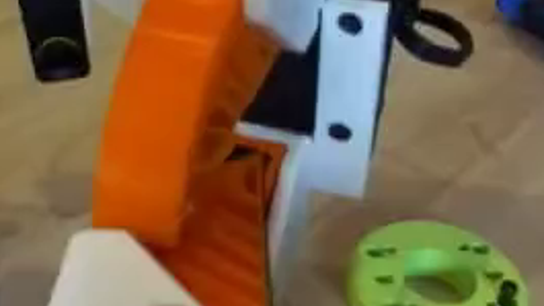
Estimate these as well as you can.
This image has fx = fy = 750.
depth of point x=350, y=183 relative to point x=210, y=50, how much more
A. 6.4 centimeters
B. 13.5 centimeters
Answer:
B
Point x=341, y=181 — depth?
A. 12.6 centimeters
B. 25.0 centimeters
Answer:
B
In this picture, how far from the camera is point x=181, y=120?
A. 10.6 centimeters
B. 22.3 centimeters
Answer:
A
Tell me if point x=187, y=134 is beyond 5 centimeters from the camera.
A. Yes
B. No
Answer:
A
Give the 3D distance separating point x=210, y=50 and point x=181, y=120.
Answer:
1.4 centimeters
